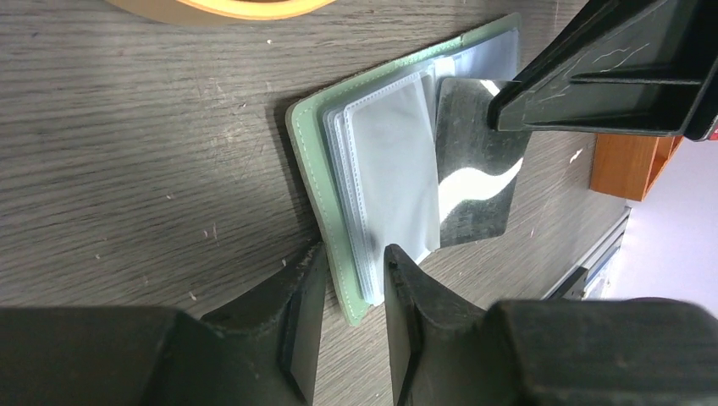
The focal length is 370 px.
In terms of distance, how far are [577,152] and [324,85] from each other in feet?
0.979

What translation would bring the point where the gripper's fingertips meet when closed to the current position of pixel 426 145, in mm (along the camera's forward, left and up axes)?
(14, -32, 44)

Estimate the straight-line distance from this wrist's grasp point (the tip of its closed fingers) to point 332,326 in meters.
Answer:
0.047

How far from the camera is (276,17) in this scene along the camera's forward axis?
6.8cm

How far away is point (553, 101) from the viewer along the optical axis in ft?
0.536

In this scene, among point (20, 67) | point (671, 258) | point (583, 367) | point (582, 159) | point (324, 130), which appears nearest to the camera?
point (583, 367)

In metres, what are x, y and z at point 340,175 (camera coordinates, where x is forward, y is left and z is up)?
(0.133, 0.007, 0.011)

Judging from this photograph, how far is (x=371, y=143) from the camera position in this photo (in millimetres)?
137

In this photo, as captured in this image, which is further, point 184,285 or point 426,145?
point 426,145

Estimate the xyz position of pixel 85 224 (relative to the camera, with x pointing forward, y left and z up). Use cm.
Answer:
(9.4, 7.1, -0.5)

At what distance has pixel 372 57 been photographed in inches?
5.61

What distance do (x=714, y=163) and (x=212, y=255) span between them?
2.181 ft

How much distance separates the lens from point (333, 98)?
0.128m

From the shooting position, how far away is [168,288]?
0.372 feet

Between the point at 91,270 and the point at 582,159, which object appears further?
the point at 582,159

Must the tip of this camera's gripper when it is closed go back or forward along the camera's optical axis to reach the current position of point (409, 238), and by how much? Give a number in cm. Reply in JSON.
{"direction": "forward", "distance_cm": 2.3}

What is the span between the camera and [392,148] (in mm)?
146

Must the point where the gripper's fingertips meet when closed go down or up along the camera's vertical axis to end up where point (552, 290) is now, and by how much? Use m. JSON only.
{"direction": "down", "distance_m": 0.080}

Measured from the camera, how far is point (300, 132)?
0.400 feet

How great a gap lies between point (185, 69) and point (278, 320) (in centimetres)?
7.3

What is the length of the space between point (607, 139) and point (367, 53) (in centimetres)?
32.9

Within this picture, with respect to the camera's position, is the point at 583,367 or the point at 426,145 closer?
the point at 583,367

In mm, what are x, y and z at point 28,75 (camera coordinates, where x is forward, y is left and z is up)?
(79, 72, 28)

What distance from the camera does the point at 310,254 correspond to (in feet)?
0.413

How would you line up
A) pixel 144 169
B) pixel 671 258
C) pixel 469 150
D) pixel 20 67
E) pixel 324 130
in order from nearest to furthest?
pixel 20 67
pixel 144 169
pixel 324 130
pixel 469 150
pixel 671 258

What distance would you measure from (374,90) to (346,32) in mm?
23

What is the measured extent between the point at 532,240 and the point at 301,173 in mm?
267
